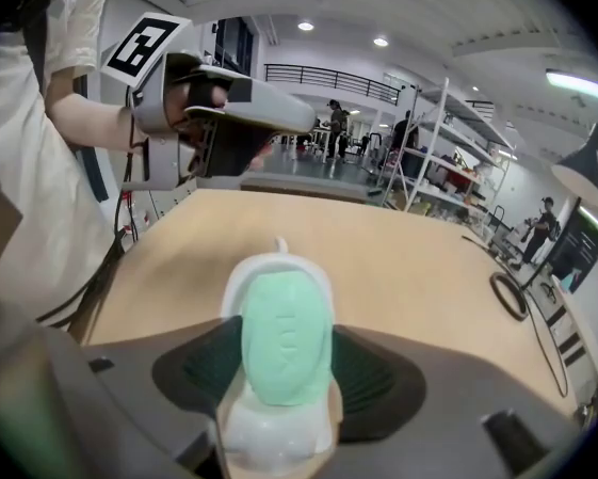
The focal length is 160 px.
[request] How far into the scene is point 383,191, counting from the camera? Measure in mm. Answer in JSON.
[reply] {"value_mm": 2566}
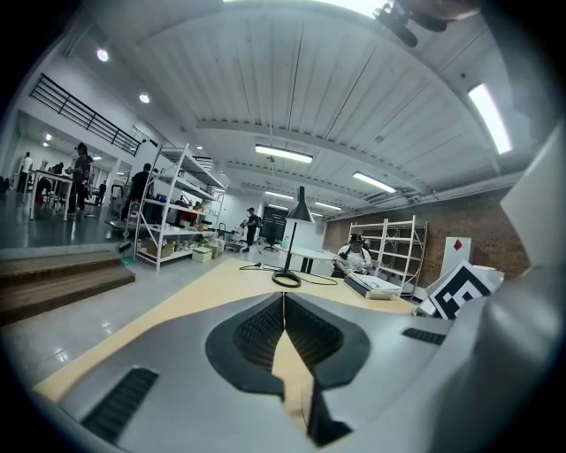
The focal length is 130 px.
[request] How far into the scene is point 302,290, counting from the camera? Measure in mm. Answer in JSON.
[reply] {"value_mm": 581}
